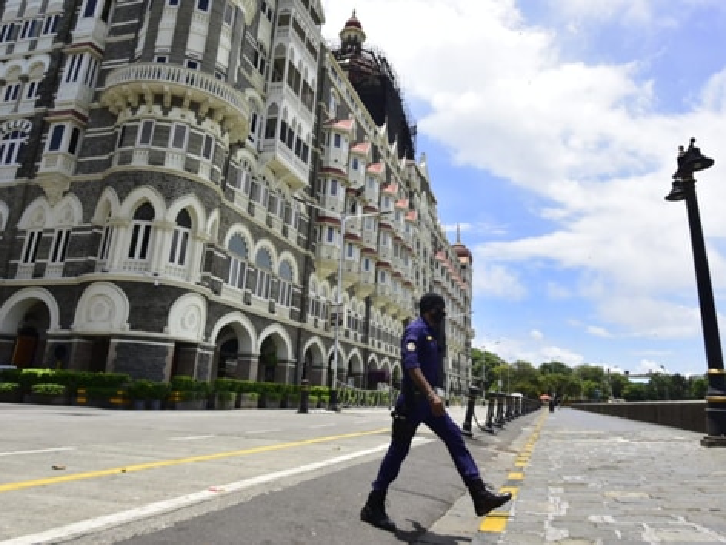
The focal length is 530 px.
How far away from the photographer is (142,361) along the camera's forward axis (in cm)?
2179

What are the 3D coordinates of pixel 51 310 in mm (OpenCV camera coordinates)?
(-13748, 1677, 24526)

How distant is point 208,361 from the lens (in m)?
24.7

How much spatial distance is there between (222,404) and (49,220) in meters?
12.5

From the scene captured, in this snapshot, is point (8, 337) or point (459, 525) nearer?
point (459, 525)

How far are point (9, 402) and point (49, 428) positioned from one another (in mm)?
12402

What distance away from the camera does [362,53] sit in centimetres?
5725

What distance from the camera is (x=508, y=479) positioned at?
6.16 meters

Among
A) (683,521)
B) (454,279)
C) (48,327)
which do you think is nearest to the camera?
(683,521)

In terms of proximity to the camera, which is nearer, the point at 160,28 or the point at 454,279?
the point at 160,28

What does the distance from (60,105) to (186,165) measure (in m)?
8.64

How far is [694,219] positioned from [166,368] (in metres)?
19.6

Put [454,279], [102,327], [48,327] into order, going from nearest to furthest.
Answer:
[102,327] < [48,327] < [454,279]

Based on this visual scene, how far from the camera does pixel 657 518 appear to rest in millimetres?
3670

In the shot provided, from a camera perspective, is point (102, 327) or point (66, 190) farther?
point (66, 190)

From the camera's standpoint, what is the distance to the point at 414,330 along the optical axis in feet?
13.3

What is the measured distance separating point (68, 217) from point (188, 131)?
7291 millimetres

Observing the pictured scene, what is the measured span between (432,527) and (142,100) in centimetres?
2551

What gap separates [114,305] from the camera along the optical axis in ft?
73.7

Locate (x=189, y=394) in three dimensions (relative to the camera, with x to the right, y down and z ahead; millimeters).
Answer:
(-6760, 4818, 21314)

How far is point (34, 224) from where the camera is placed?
26891 millimetres

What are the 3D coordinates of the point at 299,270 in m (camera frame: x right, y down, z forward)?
(-4.00, -0.14, 33.87)

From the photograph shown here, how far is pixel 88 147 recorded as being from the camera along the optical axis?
26.6 meters
